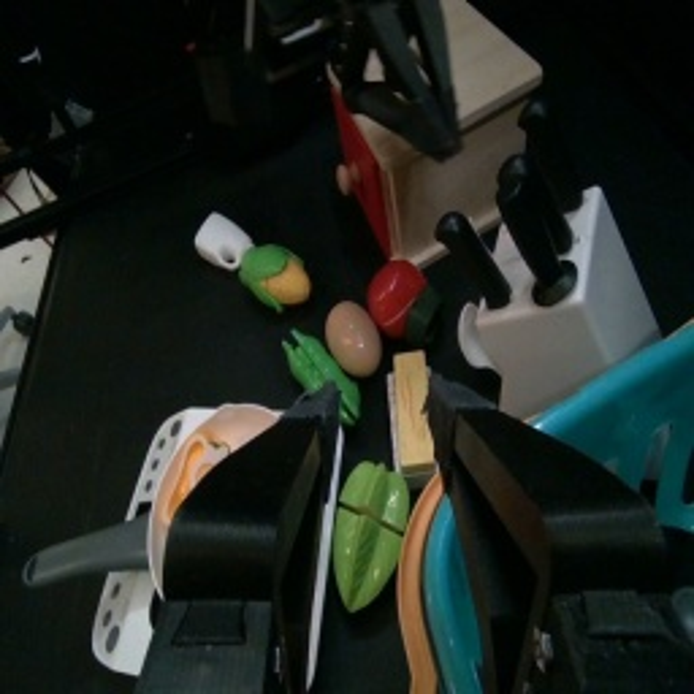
Where along the depth axis is the spot at pixel (193, 207), counting from the camera (centimetres)?
59.2cm.
Where along the depth axis is the spot at pixel (364, 386), counting from the camera (centimetres)?
38.8cm.
Where along the depth axis is the spot at pixel (79, 527), counting from the camera (centimetres)?
38.8cm.
Where along the depth axis is the spot at pixel (660, 570), counting from the camera (centimetres)?
7.1cm.
